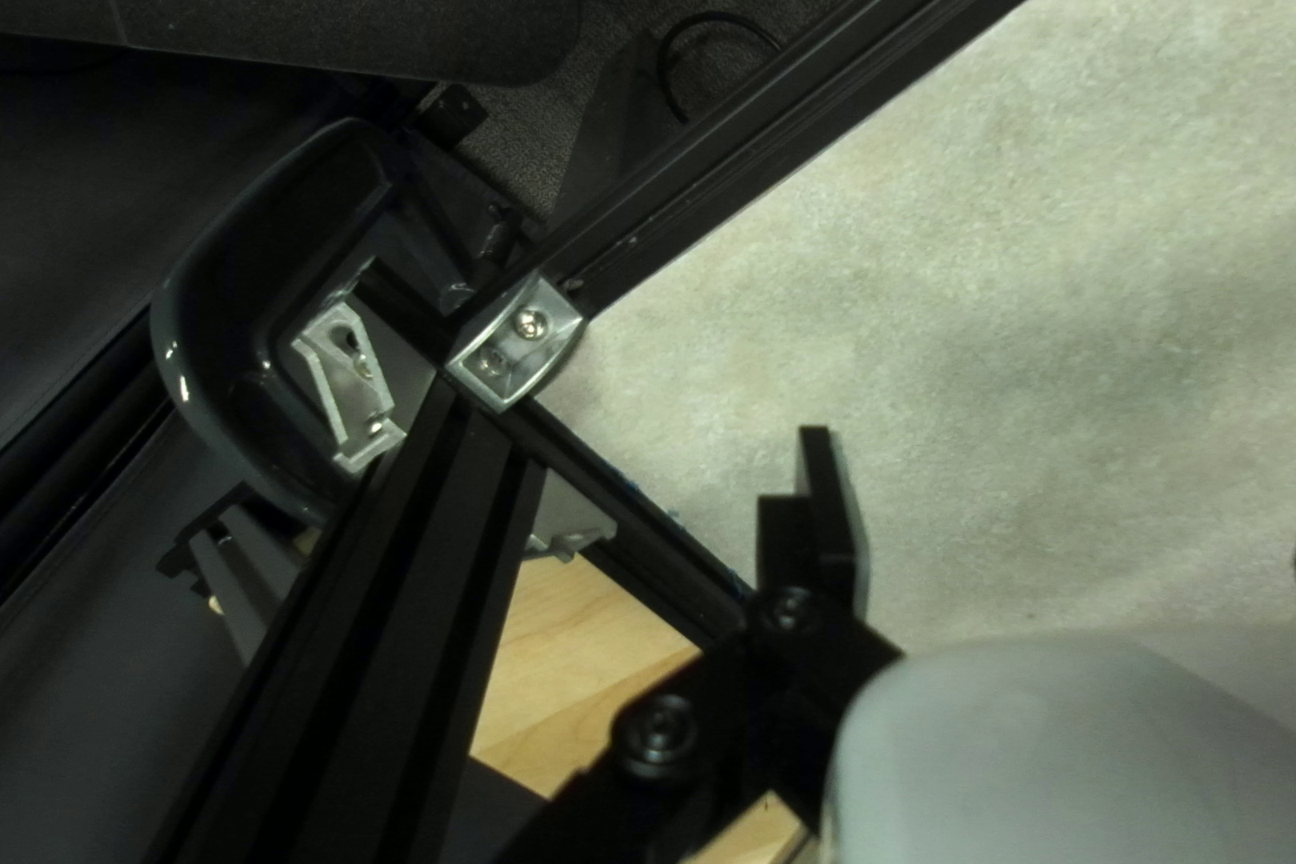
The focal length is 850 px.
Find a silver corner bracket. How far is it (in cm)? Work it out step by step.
Position in the image: (517, 340)
Edges: (469, 388), (562, 295)
Apparent span = √((562 − 469)² + (388 − 295)²) = 132 px
Physical span ≈ 3.4 cm
Depth = focal length × physical span / apparent span = 850 × 3.4 / 132 = 21.9 cm
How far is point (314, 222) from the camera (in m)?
0.27
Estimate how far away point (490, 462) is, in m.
0.22
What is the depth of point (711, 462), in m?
0.26
